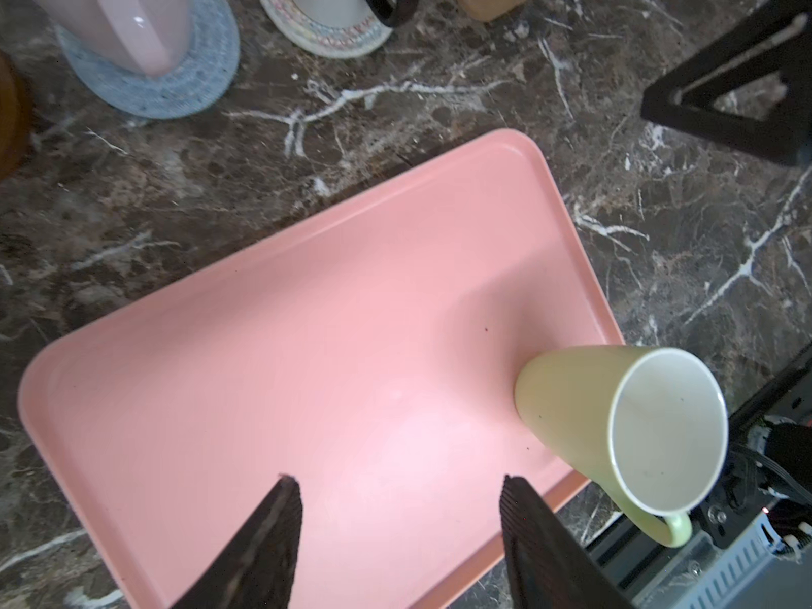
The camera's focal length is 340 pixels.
What's the lateral misalignment of the tray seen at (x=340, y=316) relative to the jaws (centimetres)? A rough figure will do. Leave out the unit. Positive means right.
-4
How far is the tray from me, looking through this camera (centimetres)? A rough figure will do. Leave out the unit.
24
